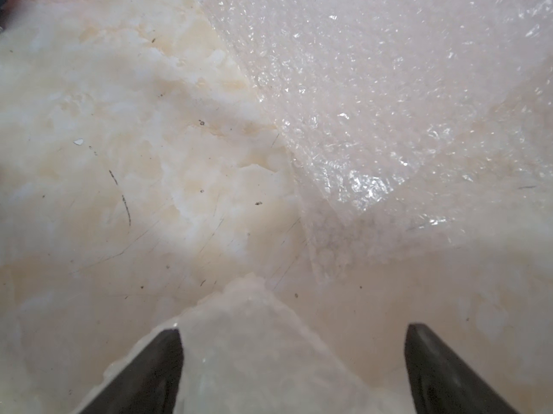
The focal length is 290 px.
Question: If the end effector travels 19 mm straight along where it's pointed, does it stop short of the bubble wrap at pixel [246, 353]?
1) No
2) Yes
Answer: 2

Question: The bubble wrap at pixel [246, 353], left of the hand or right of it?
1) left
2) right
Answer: 1

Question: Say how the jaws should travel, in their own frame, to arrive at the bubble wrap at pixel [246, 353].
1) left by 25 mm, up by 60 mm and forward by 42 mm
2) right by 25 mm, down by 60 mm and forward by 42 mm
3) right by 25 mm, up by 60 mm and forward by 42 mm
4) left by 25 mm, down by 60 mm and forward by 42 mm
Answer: 4

